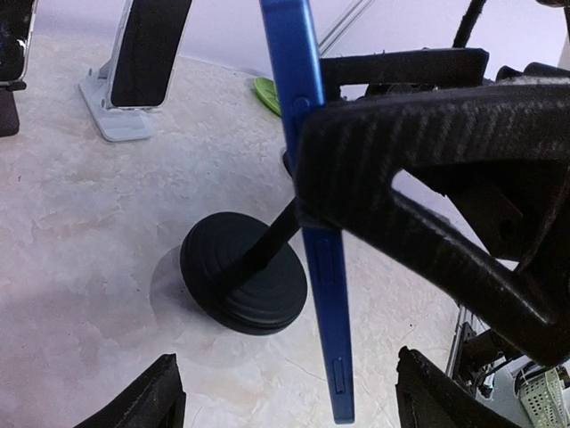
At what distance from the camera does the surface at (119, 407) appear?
60 millimetres
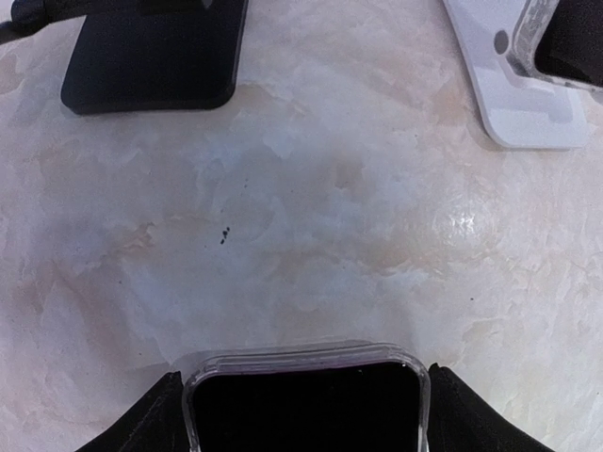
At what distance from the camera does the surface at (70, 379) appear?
97 millimetres
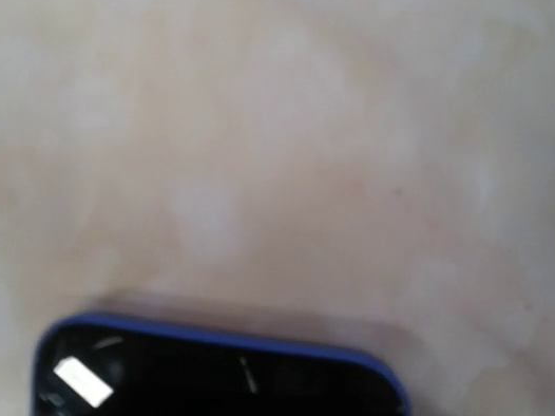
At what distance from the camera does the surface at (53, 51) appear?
109 millimetres
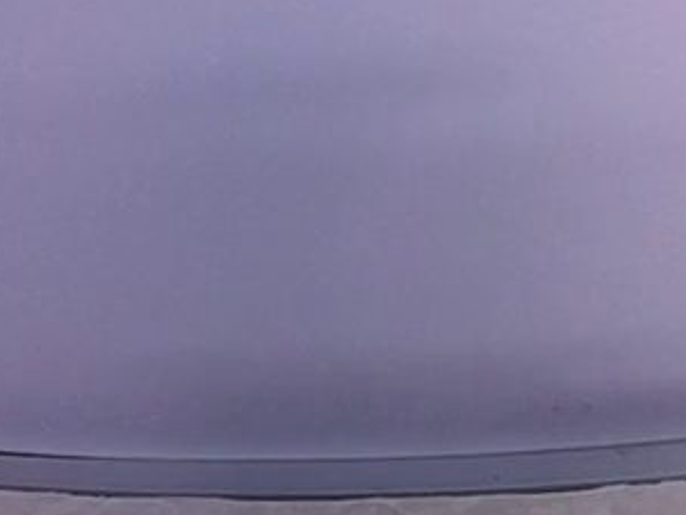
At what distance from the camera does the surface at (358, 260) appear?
292 millimetres
